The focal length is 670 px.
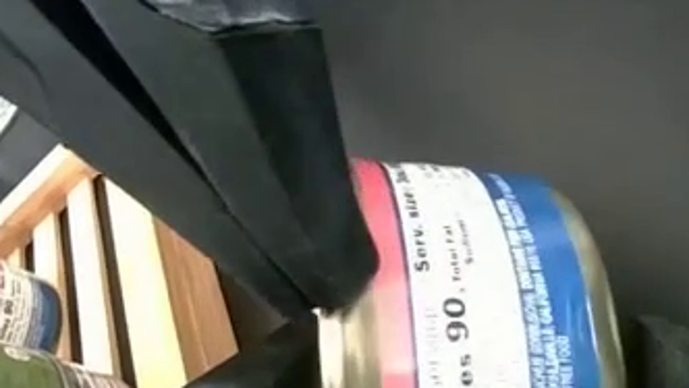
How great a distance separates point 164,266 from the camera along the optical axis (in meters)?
0.23

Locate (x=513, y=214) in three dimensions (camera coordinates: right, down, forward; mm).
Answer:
(26, 3, 100)

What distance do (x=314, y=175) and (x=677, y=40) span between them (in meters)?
0.15

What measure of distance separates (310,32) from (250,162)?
0.02 m

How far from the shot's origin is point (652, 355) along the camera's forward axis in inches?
3.58

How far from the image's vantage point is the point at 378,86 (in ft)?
0.82

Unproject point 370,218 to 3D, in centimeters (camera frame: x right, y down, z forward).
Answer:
(0.4, 0.4, 9.3)

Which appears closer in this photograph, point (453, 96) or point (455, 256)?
point (455, 256)

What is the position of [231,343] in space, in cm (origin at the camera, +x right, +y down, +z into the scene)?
(-3.7, 5.0, 22.4)

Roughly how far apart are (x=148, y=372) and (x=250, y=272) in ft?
0.48

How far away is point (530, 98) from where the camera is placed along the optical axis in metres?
0.20

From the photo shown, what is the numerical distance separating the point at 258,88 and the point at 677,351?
64mm

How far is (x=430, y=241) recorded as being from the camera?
3.65 inches

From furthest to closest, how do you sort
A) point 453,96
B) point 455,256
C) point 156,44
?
point 453,96 > point 455,256 > point 156,44

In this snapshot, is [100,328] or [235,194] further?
[100,328]

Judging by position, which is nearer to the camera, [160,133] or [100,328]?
[160,133]

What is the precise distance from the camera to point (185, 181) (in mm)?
78

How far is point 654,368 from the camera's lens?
0.09 metres

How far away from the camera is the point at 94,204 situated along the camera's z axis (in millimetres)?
327

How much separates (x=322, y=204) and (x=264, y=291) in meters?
0.01

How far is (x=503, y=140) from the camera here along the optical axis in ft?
0.66

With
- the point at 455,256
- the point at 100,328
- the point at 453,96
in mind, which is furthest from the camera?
the point at 100,328

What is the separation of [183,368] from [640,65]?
0.16 metres
